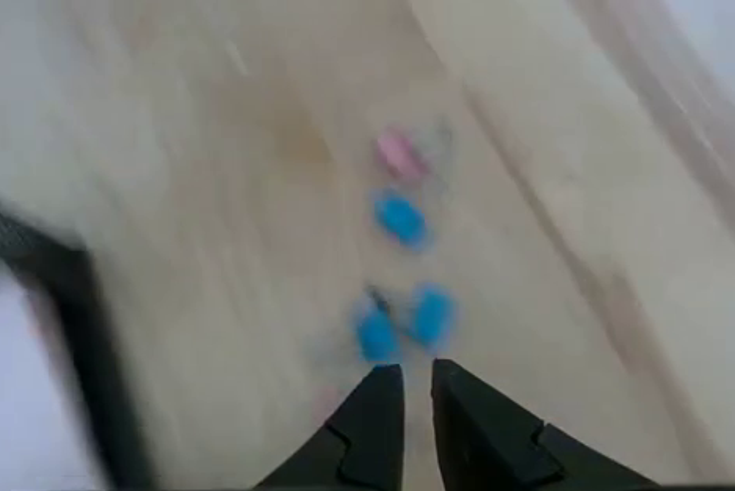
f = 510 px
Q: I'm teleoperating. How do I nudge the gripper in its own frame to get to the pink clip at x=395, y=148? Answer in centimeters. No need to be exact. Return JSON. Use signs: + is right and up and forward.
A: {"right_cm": 0, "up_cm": 4, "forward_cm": 7}
